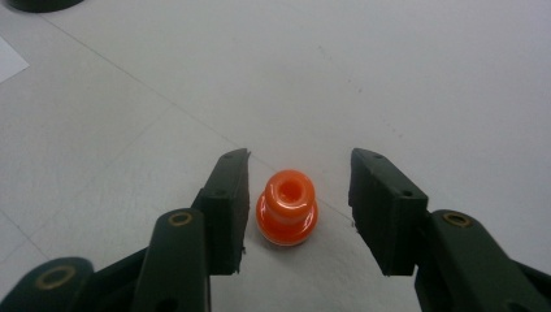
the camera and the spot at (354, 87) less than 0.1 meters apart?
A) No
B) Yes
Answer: A
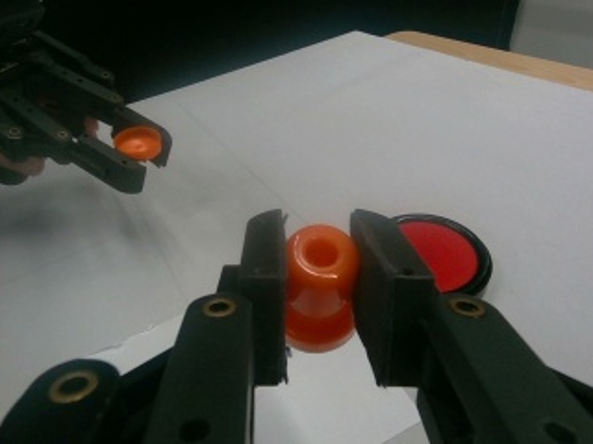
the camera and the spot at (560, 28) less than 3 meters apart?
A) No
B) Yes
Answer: B
